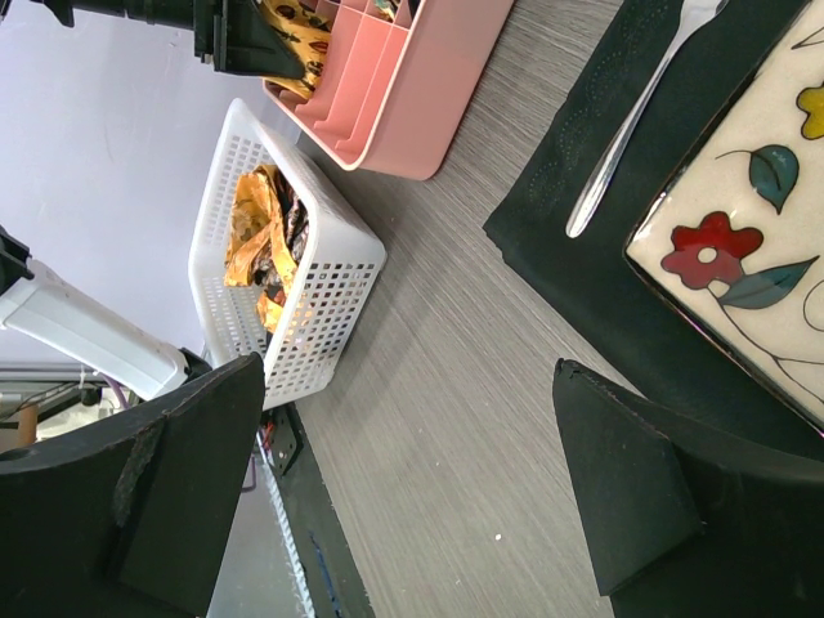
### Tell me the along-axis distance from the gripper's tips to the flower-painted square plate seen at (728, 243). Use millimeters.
The gripper's remaining advance to be level with the flower-painted square plate seen at (728, 243) is 100 millimeters.

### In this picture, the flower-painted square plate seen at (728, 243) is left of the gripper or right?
To bring the tool in line with the flower-painted square plate seen at (728, 243), nudge it right.

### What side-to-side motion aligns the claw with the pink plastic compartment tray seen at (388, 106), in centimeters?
The off-center distance of the pink plastic compartment tray seen at (388, 106) from the gripper centerline is 1.8 centimeters to the left.

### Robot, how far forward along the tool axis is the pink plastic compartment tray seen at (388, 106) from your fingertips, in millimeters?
The forward distance from the fingertips along the approach axis to the pink plastic compartment tray seen at (388, 106) is 281 millimeters.

